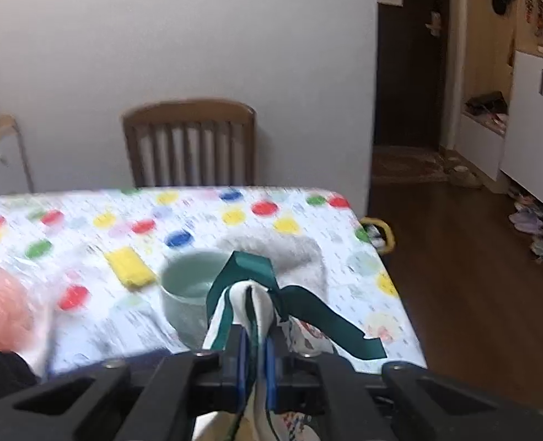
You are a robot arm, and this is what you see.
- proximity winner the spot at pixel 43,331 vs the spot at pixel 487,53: the spot at pixel 43,331
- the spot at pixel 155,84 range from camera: 128 cm
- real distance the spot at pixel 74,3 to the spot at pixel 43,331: 118 cm
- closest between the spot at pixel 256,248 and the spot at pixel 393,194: the spot at pixel 256,248
